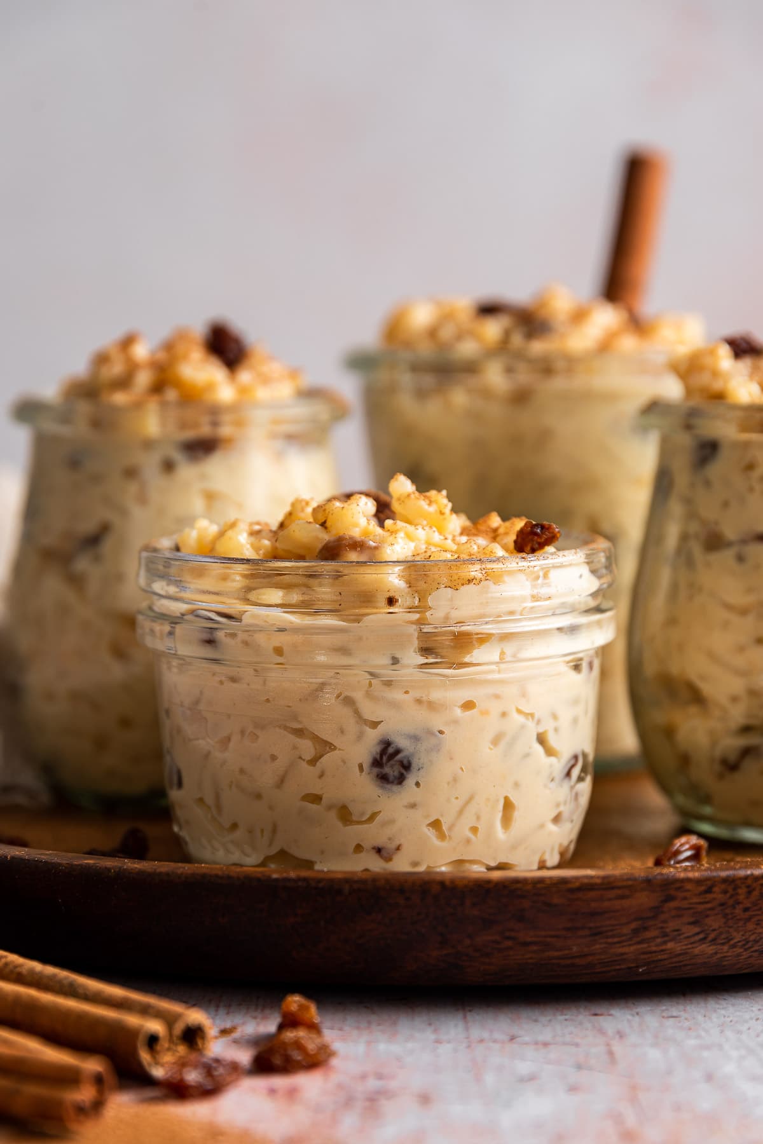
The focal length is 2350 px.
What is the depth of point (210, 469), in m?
0.505
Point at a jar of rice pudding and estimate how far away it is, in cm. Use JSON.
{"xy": [125, 499], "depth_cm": 50.5}
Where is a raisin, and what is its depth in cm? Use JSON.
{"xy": [199, 1075], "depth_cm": 38.8}
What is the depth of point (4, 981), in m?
0.407
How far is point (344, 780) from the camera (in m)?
0.429
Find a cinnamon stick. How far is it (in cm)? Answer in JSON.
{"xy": [636, 228], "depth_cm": 58.8}
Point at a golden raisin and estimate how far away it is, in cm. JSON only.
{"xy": [293, 1050], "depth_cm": 39.6}
